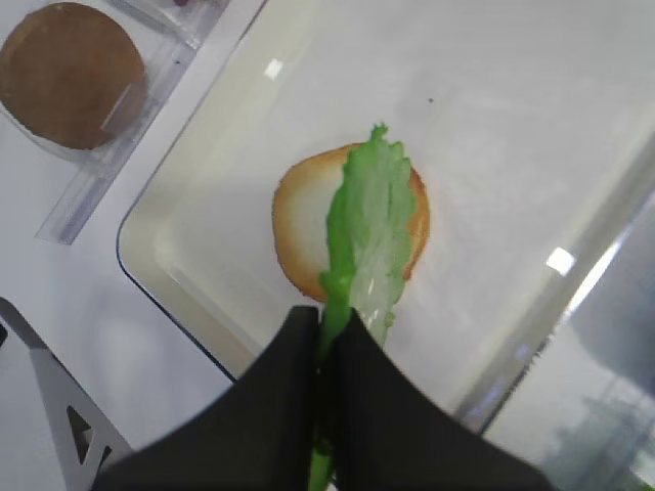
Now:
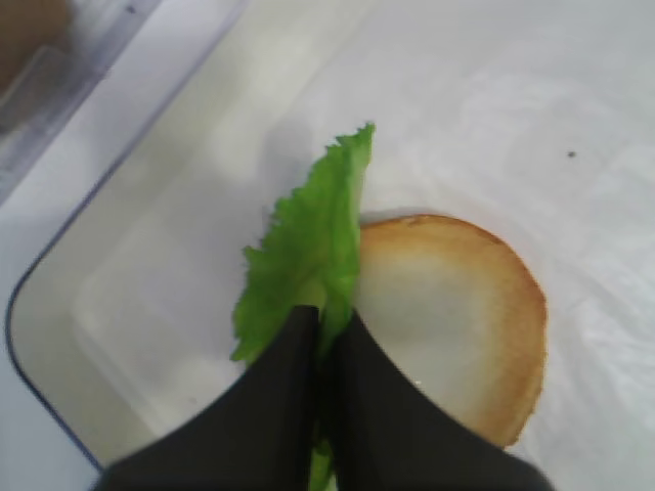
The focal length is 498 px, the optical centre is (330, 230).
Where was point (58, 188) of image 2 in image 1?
[140, 173]
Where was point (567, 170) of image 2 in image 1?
[432, 107]
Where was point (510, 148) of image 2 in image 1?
[399, 101]
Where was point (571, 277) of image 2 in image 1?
[441, 168]
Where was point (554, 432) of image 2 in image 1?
[440, 263]
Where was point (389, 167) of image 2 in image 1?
[332, 124]
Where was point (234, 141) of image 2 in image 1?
[242, 126]
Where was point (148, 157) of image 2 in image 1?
[191, 138]
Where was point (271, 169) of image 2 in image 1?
[264, 138]
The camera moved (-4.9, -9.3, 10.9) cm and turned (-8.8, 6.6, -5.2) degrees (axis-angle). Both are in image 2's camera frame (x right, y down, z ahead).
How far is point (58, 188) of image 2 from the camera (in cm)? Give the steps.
Match in image 1: (140, 173)
Lens distortion: small
Without the rotation = (140, 173) rotated by (8.8, -6.6, 5.2) degrees = (73, 67)
Shift in y = 67 - 188 = -121 px
Pixels from centre = 67 - 230 = -163 px
Depth = (focal length * move down - pixels from centre * move ahead) / shift = (498 * (-9.3) - (-163) * 10.9) / (-121) = (-4631.4 - (-1776.7)) / (-121) = -2854.7 / (-121) = 23.6 cm
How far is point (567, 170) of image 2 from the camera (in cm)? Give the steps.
Match in image 1: (432, 107)
Lens distortion: small
Without the rotation = (432, 107) rotated by (8.8, -6.6, 5.2) degrees = (391, 33)
Shift in x = 391 - 567 = -176 px
Pixels from centre = 391 - 330 = 61 px
Depth = (focal length * move right - pixels from centre * move ahead) / shift = (498 * (-4.9) - 61 * 10.9) / (-176) = (-2440.2 - 664.9) / (-176) = -3105.1 / (-176) = 17.6 cm
